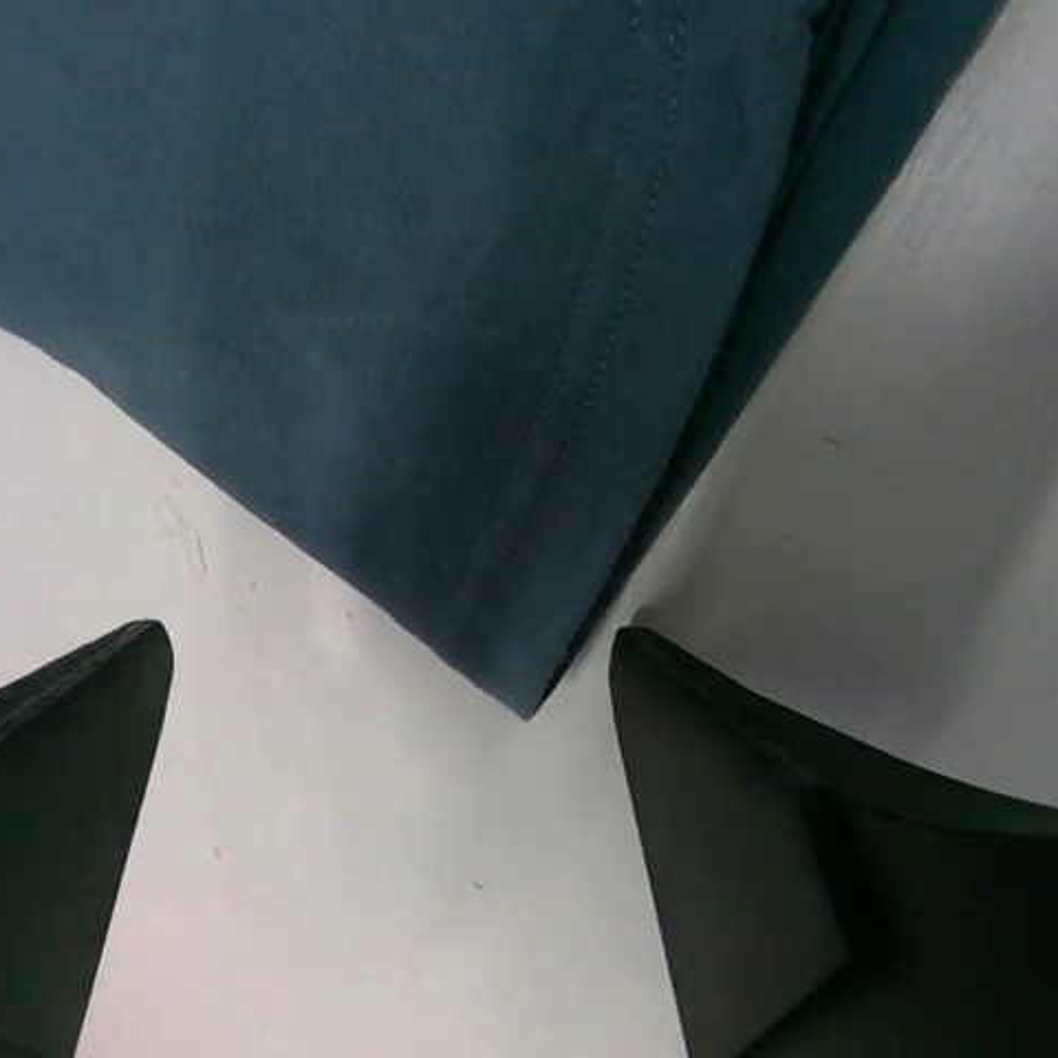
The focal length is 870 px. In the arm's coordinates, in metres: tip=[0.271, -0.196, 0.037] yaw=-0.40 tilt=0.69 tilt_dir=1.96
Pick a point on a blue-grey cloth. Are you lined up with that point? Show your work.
Blue-grey cloth: pixel (402, 258)
Going straight down, the gripper lands at: (441, 597)
Error right in the picture ≈ -0.005 m
Error up in the picture ≈ 0.062 m
Picture right, in the arm's axes = (cos(yaw), sin(yaw)) = (cos(-0.40), sin(-0.40)) = (0.921, -0.389)
Picture up, in the arm's axes = (-sin(yaw), cos(yaw)) = (0.389, 0.921)
Move = error right × picture right + error up × picture up = -0.005 × (0.921, -0.389) + 0.062 × (0.389, 0.921) = (0.020, 0.059) m
Goal = tip + move = (0.271, -0.196) + (0.020, 0.059) = (0.291, -0.137) m
Distance to move = √(0.020² + 0.059²) = 0.062 m
Lined up (within 0.02 m)? 0.062 ≥ 0.02, so no
